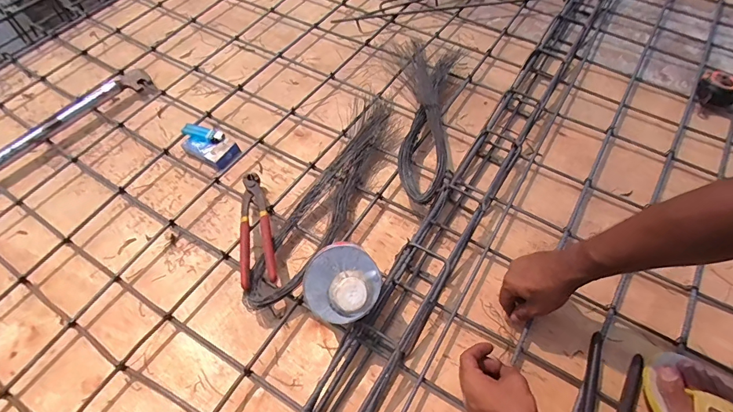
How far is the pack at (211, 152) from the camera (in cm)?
79.6
